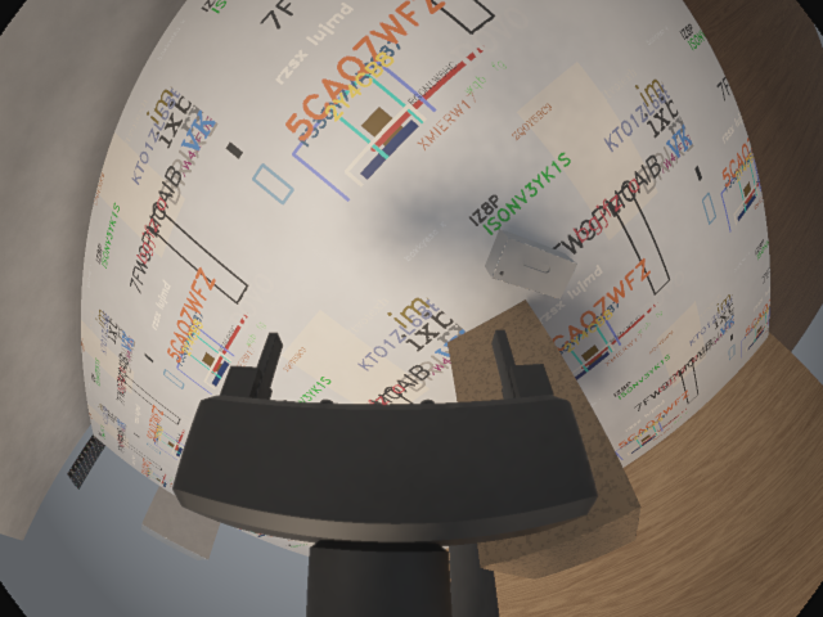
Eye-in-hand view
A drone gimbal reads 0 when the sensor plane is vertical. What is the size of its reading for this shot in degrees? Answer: 60 deg.
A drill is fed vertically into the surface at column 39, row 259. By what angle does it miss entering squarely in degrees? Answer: 90 deg.
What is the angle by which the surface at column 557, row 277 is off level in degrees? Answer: 0 deg.
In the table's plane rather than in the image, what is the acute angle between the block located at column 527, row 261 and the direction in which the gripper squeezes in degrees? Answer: 16 deg.
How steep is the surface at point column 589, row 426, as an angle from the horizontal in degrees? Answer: 90 deg.
